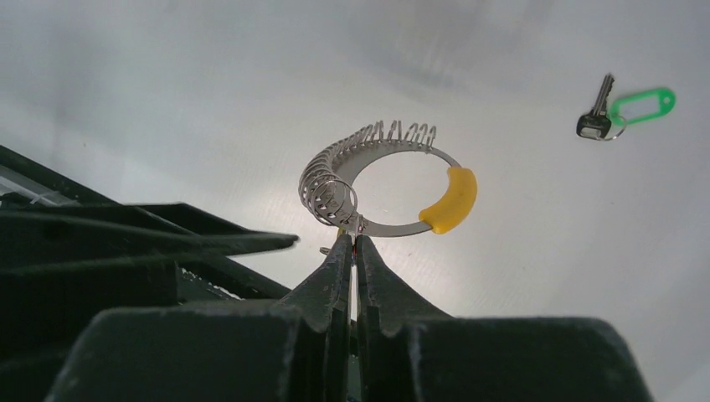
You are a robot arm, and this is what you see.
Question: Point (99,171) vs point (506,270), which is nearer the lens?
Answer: Point (506,270)

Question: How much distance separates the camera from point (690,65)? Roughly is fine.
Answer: 0.28m

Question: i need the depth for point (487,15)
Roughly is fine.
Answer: 0.30m

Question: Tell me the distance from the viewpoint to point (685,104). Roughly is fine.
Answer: 0.29m

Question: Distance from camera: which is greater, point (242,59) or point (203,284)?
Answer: Point (203,284)

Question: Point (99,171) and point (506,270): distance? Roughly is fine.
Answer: 0.47m

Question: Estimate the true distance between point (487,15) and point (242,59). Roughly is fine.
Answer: 0.23m

